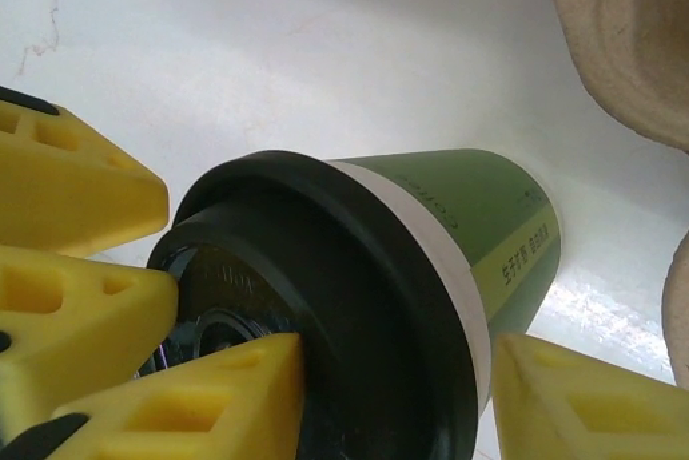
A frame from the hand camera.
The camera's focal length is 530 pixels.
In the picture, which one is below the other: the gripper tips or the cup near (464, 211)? the gripper tips
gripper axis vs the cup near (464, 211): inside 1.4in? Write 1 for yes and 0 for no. 1
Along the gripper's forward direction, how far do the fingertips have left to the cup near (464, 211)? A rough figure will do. 5cm
